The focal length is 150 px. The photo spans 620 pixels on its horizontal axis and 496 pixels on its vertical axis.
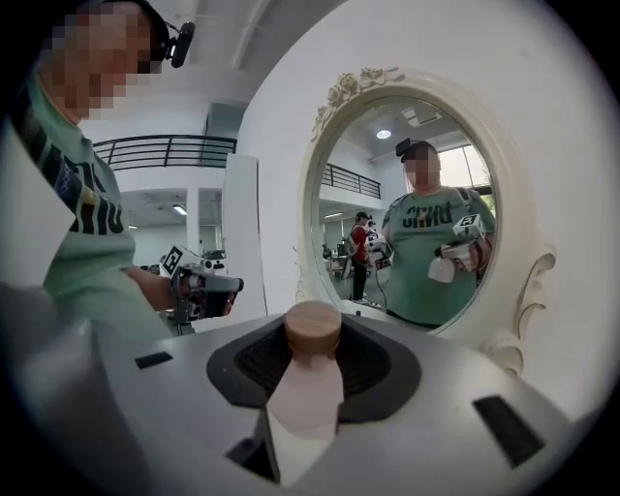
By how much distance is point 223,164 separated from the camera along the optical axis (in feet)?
9.63

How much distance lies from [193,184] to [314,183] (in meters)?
3.36

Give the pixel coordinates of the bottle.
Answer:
[308, 387]

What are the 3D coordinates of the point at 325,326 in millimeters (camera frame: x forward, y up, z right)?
(85, -51, 8)

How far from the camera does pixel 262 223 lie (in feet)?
3.48

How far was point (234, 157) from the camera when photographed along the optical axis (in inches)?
39.63

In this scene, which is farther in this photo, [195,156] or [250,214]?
[195,156]

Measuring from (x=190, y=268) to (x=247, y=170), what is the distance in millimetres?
1090

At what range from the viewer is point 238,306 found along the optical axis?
41.17 inches

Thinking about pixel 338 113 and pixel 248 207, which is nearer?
pixel 338 113

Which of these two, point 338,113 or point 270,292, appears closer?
point 338,113

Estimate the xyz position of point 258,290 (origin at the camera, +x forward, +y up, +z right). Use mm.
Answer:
(1137, -363, -440)

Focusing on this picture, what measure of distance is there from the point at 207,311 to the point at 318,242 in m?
0.37

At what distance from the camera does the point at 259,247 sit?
1.13 m

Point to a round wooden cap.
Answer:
(312, 331)

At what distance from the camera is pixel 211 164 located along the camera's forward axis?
9.200ft

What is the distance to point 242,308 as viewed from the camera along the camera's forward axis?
3.494 feet

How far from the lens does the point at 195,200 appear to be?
97.36 inches

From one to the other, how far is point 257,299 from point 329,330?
3.981 ft
